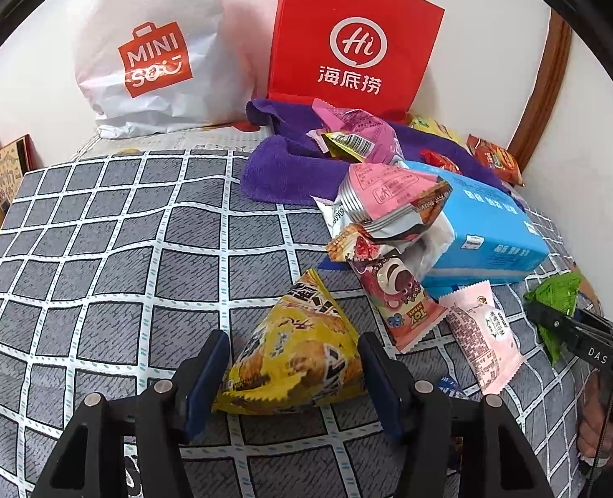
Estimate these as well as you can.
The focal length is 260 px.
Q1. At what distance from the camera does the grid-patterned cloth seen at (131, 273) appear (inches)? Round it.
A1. 5 in.

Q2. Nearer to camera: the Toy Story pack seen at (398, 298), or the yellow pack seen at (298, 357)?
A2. The yellow pack.

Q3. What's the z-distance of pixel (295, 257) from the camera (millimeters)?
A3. 161 mm.

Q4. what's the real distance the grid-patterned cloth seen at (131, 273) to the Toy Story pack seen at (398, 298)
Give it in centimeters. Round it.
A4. 15 cm.

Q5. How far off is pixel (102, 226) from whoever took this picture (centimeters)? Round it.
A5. 15 cm.

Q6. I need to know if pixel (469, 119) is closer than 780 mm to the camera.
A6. Yes.

